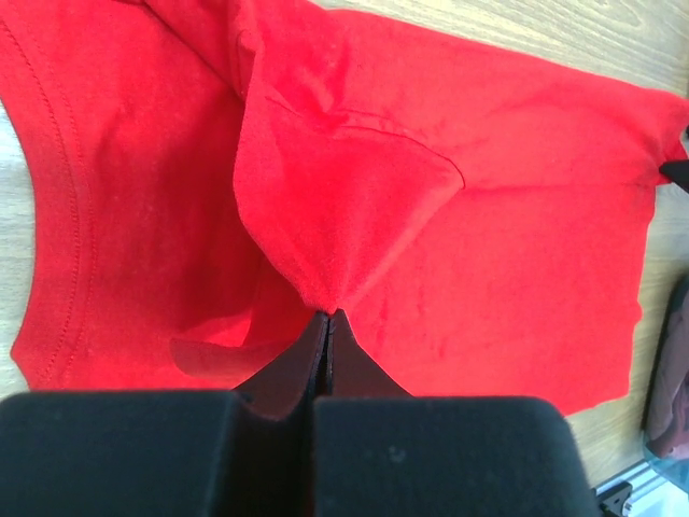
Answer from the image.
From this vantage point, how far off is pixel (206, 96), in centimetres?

Around 22.2 centimetres.

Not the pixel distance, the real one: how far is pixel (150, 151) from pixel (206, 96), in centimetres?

4.2 centimetres or so.

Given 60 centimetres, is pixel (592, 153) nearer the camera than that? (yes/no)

Yes.

